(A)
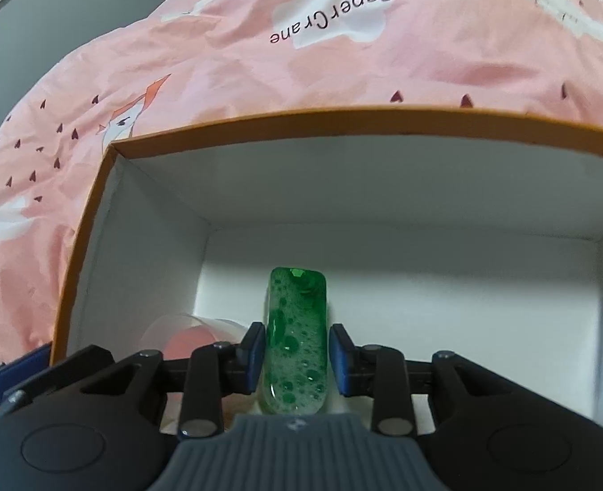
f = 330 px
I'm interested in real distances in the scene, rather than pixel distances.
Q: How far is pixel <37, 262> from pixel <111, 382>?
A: Approximately 0.279 metres
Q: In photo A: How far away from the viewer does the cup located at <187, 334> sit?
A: Approximately 0.180 metres
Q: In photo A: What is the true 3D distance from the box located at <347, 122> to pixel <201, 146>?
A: Approximately 0.070 metres
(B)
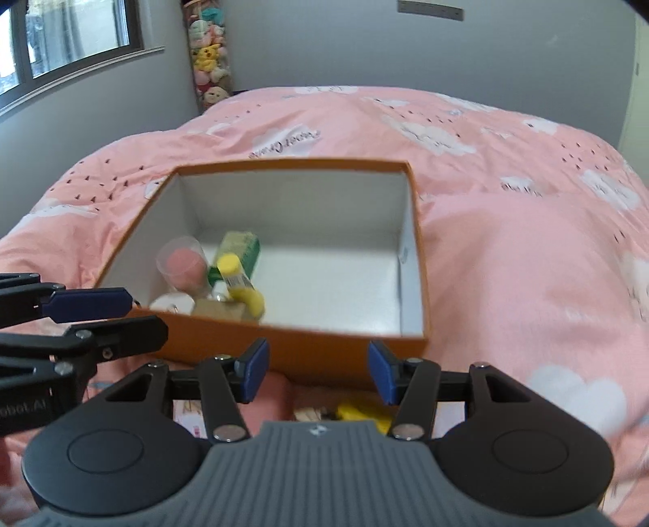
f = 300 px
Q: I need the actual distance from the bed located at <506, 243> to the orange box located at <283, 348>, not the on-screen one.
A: Approximately 0.231 metres
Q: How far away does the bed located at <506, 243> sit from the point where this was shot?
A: Approximately 0.258 metres
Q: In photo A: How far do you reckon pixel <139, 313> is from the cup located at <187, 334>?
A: Approximately 0.033 metres
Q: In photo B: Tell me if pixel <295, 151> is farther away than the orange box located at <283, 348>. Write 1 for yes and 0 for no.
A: 1
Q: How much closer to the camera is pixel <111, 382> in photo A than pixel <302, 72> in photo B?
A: 1.731 metres
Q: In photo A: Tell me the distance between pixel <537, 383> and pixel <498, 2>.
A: Approximately 0.378 metres
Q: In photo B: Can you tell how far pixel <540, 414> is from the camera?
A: Approximately 0.054 metres
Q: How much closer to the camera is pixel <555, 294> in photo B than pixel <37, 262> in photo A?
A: 0.068 metres
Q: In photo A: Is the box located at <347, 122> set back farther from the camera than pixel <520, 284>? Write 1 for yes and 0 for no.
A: 0
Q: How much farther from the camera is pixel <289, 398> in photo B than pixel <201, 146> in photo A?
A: 0.112 metres
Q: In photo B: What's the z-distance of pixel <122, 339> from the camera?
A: Approximately 0.123 metres
